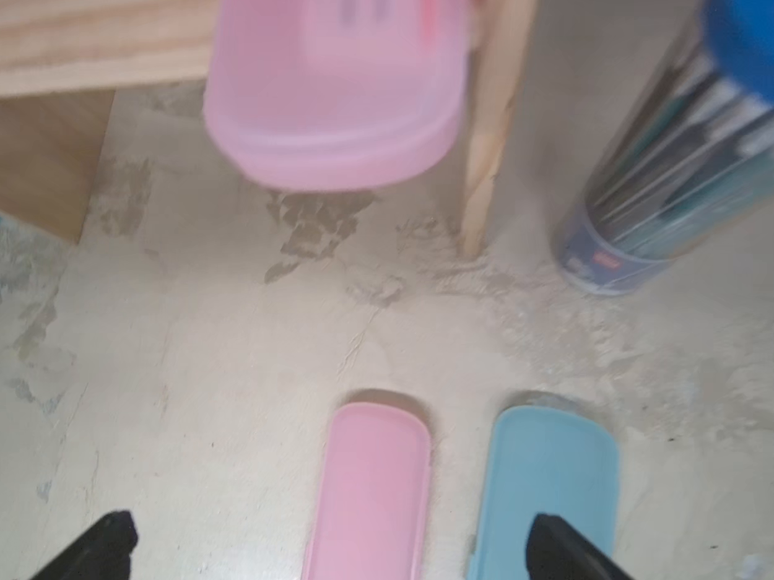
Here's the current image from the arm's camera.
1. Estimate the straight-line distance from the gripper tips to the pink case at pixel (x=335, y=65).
Around 11.4 centimeters to the pink case at pixel (x=335, y=65).
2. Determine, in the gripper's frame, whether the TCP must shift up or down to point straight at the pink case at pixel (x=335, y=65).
In the tool frame, the vertical direction toward the pink case at pixel (x=335, y=65) is up.
